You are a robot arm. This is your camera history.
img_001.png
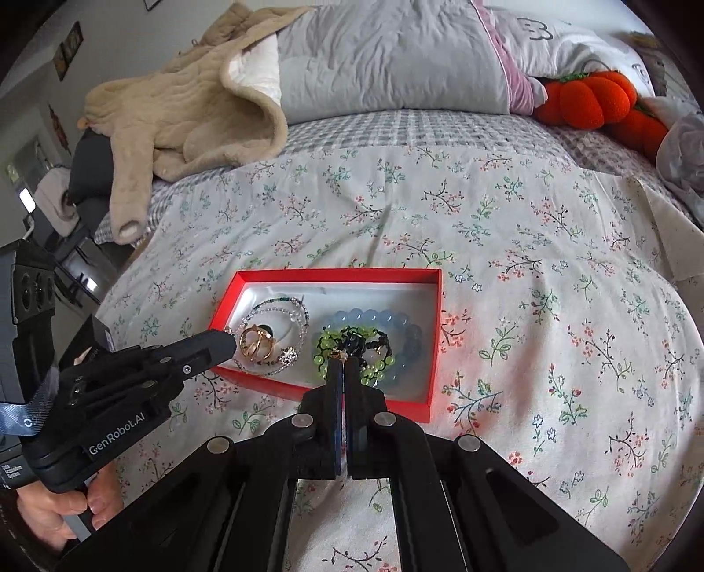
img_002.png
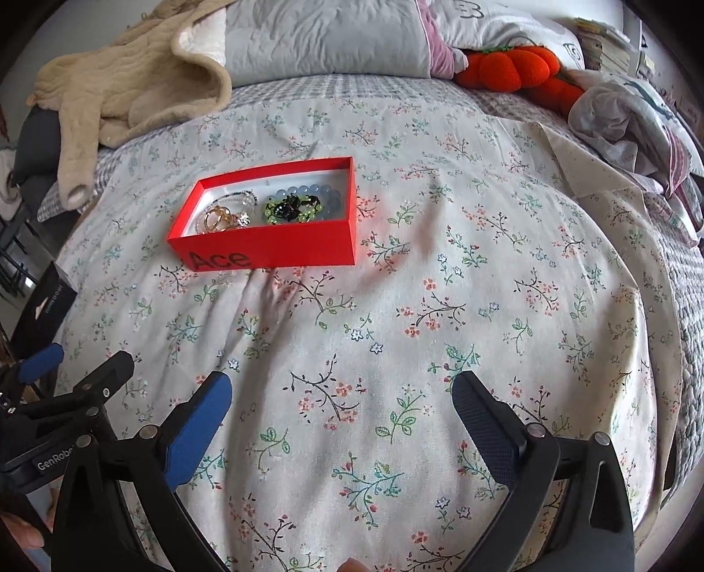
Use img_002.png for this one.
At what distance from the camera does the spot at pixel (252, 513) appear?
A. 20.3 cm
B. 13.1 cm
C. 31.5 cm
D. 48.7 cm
B
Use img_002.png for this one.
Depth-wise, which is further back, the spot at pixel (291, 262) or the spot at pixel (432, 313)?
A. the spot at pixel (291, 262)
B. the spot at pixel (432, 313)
A
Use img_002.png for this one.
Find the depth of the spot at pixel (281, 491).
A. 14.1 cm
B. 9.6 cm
A
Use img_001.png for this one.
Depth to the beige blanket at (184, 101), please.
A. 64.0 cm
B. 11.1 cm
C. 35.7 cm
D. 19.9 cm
A
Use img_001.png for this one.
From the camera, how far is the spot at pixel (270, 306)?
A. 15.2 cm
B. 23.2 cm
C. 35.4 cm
B
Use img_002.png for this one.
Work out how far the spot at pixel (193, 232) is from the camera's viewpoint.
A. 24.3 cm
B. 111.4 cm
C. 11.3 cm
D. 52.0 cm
A
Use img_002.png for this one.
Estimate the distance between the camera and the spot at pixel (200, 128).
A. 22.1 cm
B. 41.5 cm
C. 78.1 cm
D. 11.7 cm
B
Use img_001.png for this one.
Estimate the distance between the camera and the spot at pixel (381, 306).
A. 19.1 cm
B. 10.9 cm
A
